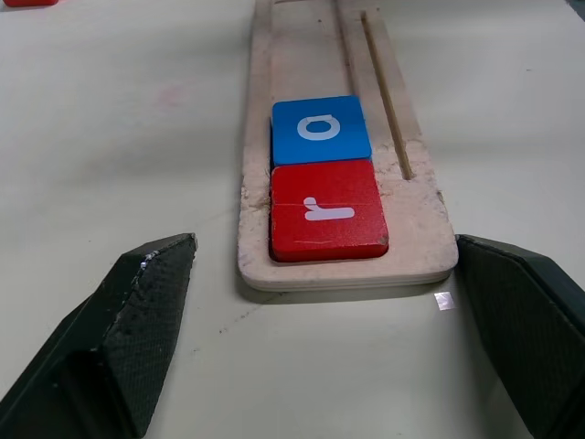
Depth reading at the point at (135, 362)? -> 6.6cm
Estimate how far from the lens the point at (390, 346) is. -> 9.3cm
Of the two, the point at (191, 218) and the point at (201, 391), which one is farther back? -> the point at (191, 218)
